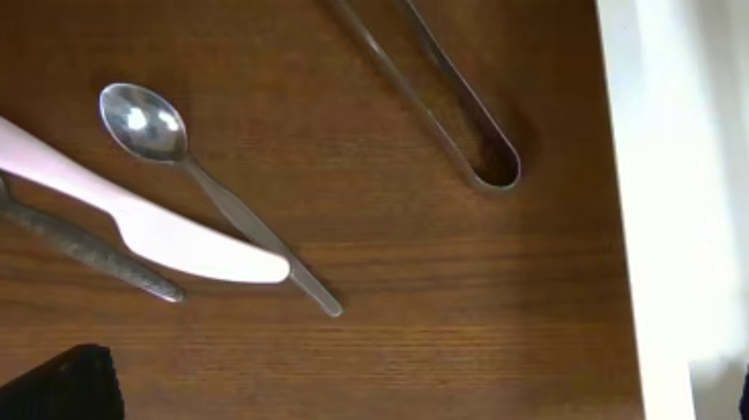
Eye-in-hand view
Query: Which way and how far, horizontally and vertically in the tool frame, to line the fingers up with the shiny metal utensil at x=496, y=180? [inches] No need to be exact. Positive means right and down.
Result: [1, 3]
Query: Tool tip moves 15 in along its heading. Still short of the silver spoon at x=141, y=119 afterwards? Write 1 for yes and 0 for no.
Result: 0
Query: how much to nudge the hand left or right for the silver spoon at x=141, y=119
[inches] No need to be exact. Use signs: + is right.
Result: -5
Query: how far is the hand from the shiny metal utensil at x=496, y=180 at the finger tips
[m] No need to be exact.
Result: 0.21
